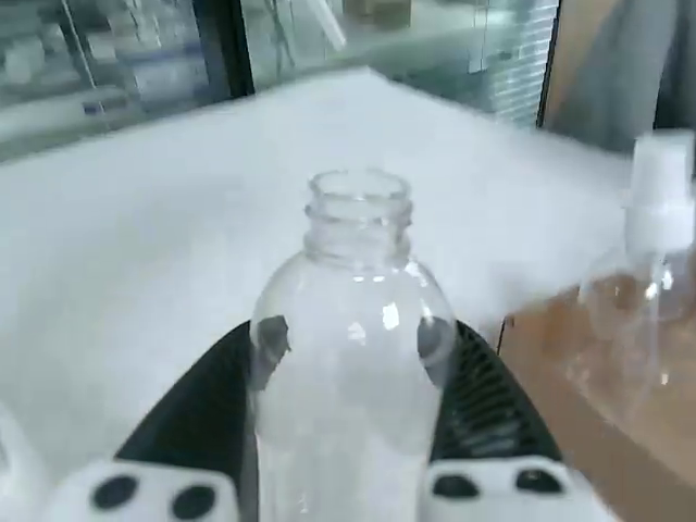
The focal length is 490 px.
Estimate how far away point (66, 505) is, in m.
0.069
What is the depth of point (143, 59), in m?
0.623
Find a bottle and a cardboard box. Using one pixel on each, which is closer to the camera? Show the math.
Bottle: pixel (353, 332), depth ≈ 9.8 cm
Cardboard box: pixel (638, 462), depth ≈ 18.4 cm
Comparison: 9.8 < 18.4
Closer to the camera: bottle
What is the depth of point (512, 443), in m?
0.085
